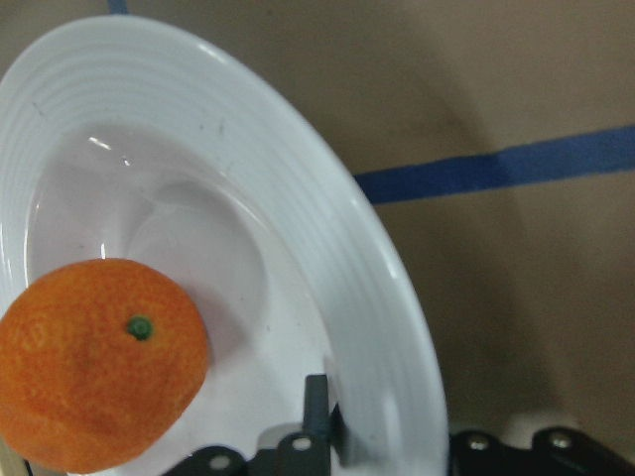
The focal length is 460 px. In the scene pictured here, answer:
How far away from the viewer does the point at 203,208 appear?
0.520ft

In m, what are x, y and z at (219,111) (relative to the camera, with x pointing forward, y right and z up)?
(0.111, -0.024, 0.031)

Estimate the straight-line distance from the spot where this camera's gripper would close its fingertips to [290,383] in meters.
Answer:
0.02

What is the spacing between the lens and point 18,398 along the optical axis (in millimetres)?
123

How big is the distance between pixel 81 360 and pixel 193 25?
10.8 cm

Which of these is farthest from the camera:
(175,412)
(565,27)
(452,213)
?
(175,412)

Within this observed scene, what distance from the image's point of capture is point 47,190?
17.2cm

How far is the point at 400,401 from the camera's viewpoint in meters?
0.10

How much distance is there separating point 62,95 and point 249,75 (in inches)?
2.93

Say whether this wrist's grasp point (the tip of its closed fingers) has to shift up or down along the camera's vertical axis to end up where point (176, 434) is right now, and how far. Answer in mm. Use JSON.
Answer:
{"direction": "down", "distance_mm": 27}

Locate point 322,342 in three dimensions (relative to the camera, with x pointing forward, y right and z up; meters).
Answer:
(0.146, 0.001, -0.033)

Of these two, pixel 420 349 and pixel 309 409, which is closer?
pixel 420 349

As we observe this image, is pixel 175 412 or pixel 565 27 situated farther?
pixel 175 412

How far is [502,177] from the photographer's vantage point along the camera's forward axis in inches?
4.37

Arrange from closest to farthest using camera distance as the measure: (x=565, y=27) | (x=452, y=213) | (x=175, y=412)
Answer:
(x=565, y=27), (x=452, y=213), (x=175, y=412)

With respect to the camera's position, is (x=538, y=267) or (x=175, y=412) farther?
(x=175, y=412)

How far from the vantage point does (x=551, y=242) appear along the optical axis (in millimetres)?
109

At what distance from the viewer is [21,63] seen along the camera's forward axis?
0.14 meters

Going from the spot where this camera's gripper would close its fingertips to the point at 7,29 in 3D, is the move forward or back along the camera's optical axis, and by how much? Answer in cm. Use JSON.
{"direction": "forward", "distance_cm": 4.4}

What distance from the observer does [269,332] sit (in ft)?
0.52

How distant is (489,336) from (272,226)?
64mm

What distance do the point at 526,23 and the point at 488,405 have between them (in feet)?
0.32

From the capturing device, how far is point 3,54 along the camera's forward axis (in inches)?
8.27

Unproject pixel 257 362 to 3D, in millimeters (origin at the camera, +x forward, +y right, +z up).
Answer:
(166, -22, -45)

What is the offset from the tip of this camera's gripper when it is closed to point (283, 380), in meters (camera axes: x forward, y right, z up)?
(0.002, -0.024, 0.008)

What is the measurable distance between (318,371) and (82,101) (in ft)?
0.36
